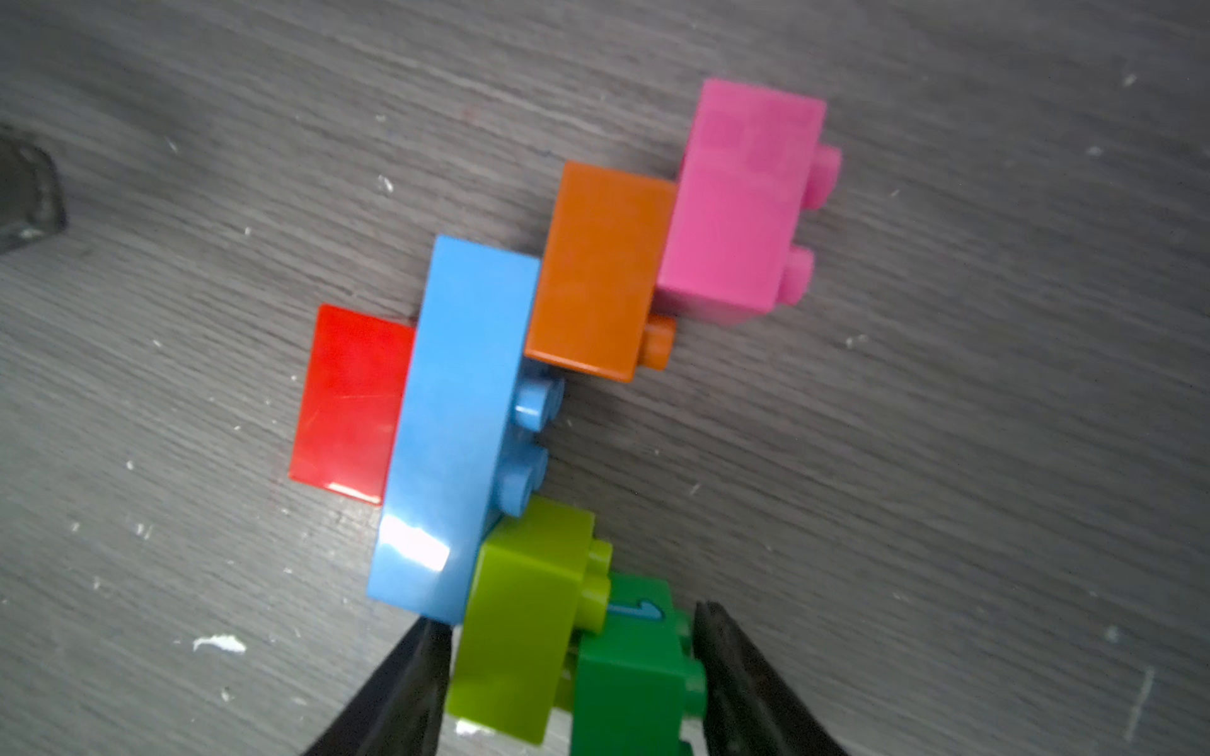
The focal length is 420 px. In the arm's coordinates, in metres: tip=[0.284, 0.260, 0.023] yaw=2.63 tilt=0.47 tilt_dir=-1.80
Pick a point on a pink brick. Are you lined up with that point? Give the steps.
Pink brick: pixel (758, 169)
Spot straight below the gripper: (591, 622)
Gap right in the image ≈ 0.029 m
Gap up in the image ≈ 0.082 m
Image right, in the arm's axes = (cos(yaw), sin(yaw)) = (cos(2.63), sin(2.63)) = (-0.872, 0.490)
Image up, in the arm's axes = (-sin(yaw), cos(yaw)) = (-0.490, -0.872)
Move = gap right × image right + gap up × image up = 0.029 × (-0.872, 0.490) + 0.082 × (-0.490, -0.872) = (-0.065, -0.057) m
Goal = tip + move = (0.284, 0.260) + (-0.065, -0.057) = (0.219, 0.203) m
Distance to move = √((-0.065)² + (-0.057)²) = 0.086 m
Lined up (within 0.02 m)? 0.086 ≥ 0.02, so no
